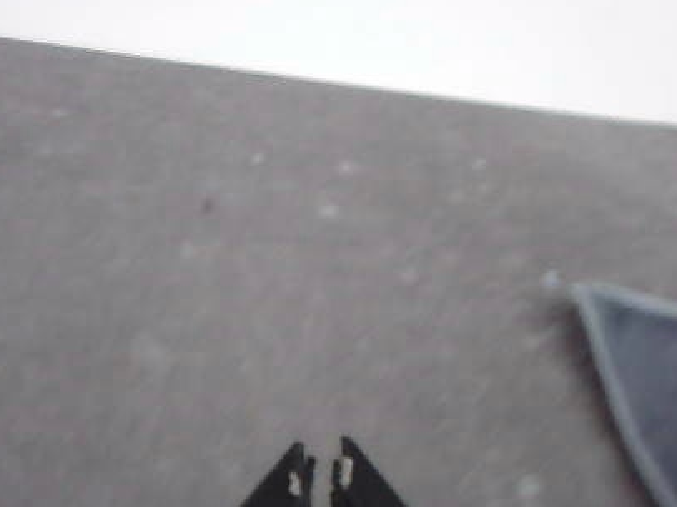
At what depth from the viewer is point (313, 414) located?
0.32m

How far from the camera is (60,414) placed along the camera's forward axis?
29.5 cm

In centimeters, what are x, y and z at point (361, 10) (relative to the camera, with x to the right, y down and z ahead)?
(2.1, -21.8, 69.2)

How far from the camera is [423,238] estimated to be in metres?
0.48

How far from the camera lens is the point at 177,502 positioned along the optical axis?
26.7 cm

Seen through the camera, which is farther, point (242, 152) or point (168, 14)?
point (168, 14)

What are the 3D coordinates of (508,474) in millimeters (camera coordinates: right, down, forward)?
(69, 91, 308)

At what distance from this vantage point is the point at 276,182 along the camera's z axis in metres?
0.52

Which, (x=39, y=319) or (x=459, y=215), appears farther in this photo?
(x=459, y=215)

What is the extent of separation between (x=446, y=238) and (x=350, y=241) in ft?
0.22

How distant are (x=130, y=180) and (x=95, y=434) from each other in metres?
0.23

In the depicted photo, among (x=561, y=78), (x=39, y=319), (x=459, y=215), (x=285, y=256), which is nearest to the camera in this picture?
(x=39, y=319)

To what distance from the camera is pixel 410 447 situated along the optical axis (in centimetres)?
31.1

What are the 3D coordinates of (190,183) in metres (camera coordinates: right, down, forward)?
(-0.096, -0.045, 0.492)

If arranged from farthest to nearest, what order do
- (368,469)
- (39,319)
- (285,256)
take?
(285,256) > (39,319) > (368,469)

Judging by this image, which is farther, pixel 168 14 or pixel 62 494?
pixel 168 14

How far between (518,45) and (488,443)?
1.615 ft

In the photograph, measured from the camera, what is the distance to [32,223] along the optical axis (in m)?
0.41

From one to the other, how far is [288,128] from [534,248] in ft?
0.74

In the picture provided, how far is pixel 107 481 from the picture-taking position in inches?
10.62

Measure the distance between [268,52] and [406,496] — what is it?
508 millimetres

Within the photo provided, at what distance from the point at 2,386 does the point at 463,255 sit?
0.28 m

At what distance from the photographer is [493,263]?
46.6 centimetres
